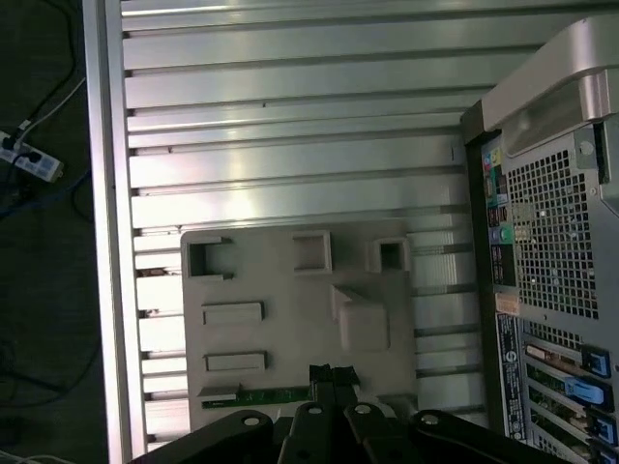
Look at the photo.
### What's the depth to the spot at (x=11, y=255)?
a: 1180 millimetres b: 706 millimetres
a

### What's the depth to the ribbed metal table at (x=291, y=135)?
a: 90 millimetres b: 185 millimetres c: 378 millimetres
c

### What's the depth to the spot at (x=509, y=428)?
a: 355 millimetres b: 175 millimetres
a

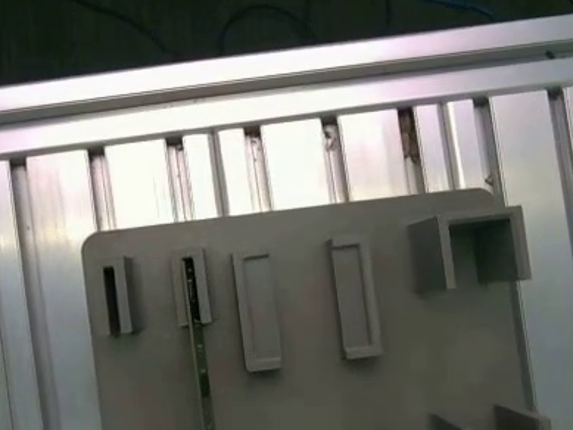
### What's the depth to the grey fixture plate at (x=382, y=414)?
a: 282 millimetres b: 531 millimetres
a

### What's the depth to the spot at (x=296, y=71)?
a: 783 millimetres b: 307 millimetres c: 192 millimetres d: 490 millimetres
b

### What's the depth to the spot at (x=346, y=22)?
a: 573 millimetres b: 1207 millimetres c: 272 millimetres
b

